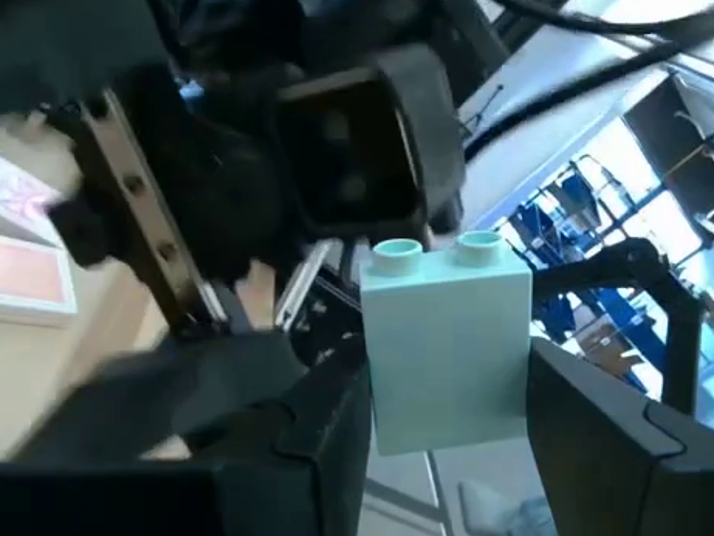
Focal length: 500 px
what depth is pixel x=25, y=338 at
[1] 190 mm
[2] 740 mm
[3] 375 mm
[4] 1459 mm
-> 3
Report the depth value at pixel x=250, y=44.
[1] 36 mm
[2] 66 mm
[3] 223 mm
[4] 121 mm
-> 3
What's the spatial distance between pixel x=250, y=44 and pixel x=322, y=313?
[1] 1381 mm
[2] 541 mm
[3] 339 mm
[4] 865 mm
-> 2
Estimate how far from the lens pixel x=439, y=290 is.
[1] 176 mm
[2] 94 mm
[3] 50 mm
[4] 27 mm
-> 2
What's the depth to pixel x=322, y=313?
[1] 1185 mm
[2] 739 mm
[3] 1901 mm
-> 2
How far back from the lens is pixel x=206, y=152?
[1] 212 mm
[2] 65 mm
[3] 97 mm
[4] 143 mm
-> 4
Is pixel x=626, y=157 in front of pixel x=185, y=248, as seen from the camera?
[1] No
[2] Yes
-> 1
